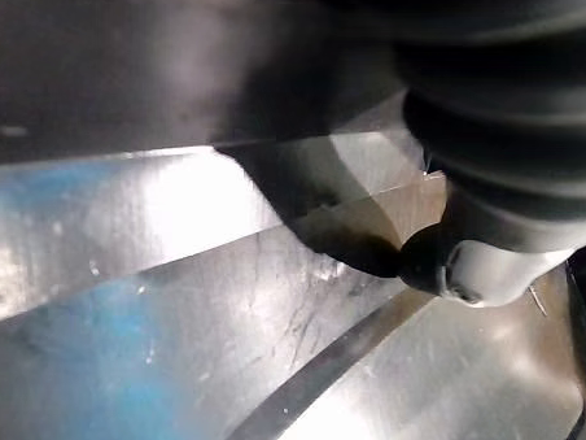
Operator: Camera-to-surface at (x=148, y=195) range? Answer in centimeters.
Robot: 8.5 cm
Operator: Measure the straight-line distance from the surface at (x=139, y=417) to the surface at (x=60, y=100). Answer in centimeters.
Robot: 6.9 cm
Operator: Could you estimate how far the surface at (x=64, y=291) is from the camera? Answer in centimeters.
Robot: 7.4 cm
